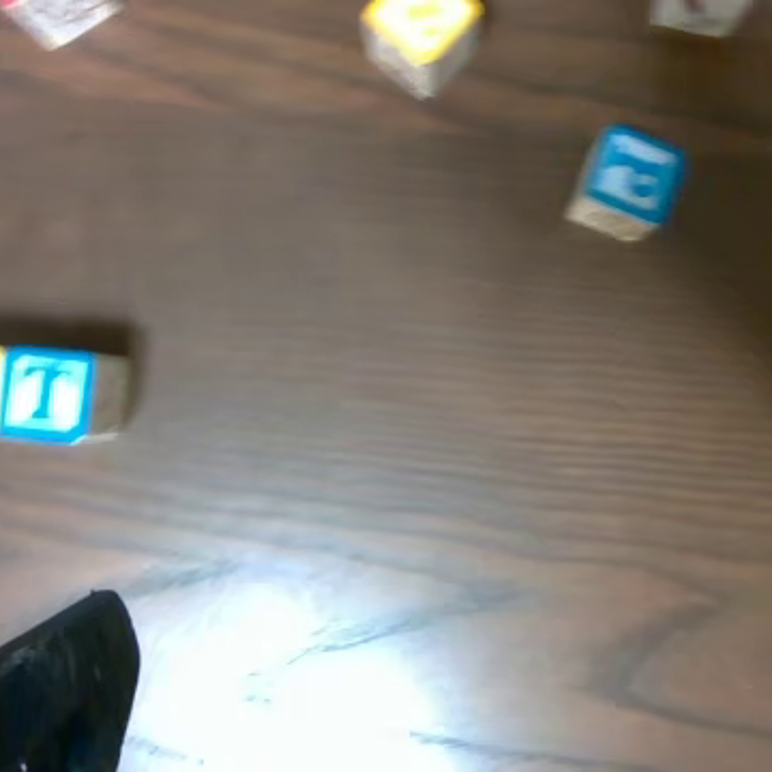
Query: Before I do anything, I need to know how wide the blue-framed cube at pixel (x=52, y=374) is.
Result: 3.1 centimetres
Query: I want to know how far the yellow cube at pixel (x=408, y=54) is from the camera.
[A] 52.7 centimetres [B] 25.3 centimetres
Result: B
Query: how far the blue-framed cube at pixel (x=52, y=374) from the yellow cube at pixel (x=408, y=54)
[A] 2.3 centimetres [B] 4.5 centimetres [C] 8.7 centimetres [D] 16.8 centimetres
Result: D
